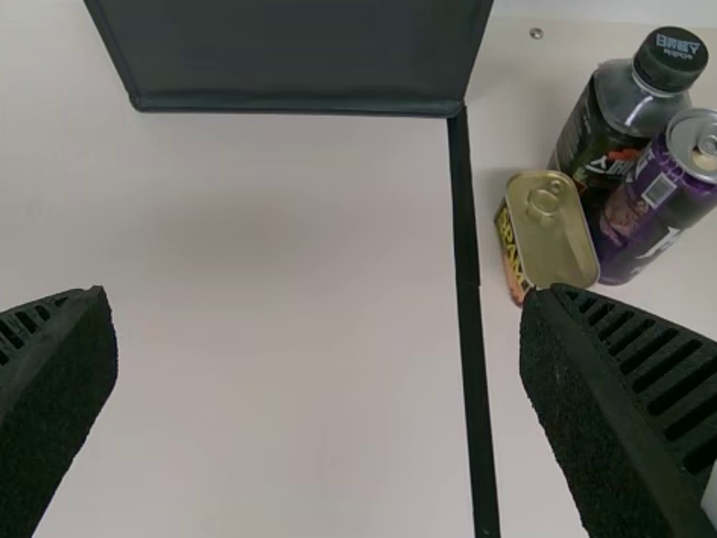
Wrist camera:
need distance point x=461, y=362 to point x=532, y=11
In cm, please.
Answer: That's roughly 36.9 cm.
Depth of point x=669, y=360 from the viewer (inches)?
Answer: The depth is 3.4 in.
